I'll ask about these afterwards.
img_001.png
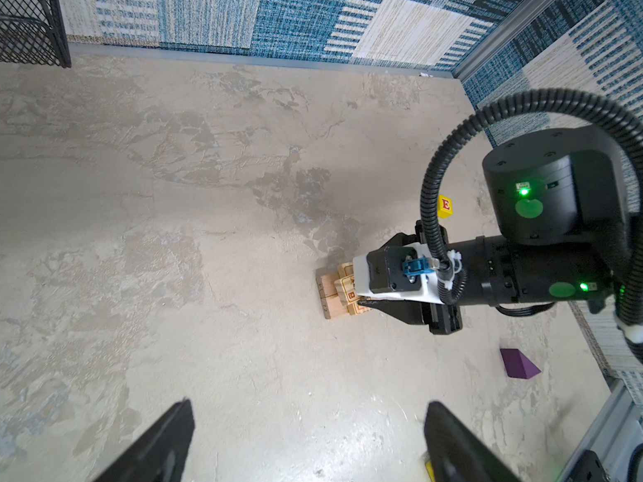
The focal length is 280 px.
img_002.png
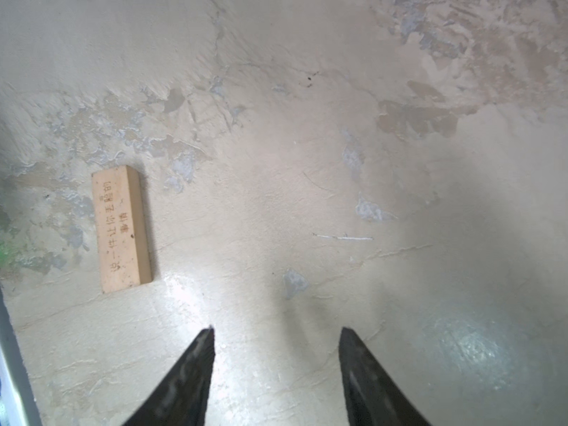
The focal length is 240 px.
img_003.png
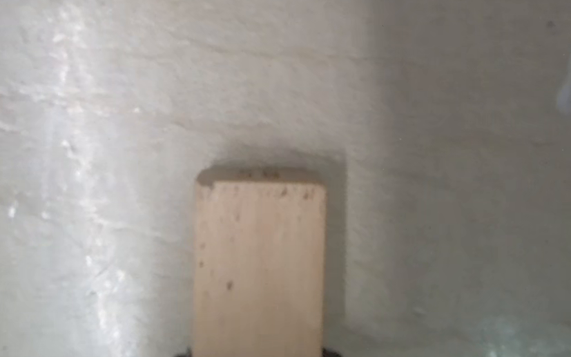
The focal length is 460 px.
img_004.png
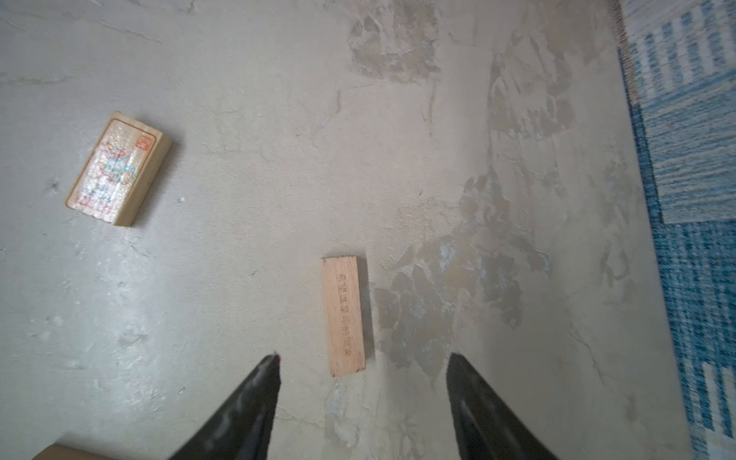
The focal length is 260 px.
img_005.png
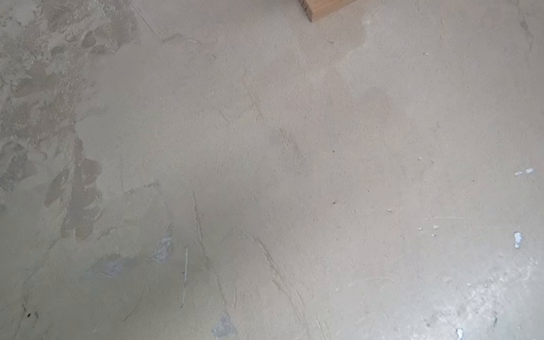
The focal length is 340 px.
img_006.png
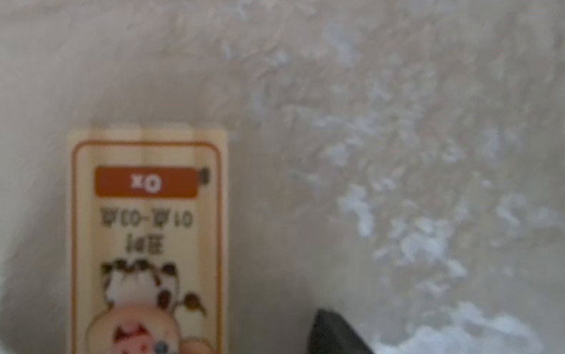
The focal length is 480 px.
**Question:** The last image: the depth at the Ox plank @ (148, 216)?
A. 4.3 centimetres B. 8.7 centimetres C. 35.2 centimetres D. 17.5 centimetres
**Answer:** B.

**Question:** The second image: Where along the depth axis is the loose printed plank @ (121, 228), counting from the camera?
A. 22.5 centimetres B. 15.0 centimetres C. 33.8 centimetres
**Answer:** B.

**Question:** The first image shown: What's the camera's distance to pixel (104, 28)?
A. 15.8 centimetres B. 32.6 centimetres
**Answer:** B.

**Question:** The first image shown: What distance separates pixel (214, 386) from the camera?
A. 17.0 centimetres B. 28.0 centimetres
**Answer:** B.

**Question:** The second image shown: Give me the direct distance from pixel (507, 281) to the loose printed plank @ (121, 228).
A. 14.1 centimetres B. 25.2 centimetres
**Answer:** B.

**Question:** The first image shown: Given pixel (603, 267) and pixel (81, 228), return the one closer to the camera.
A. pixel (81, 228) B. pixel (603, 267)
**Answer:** B.

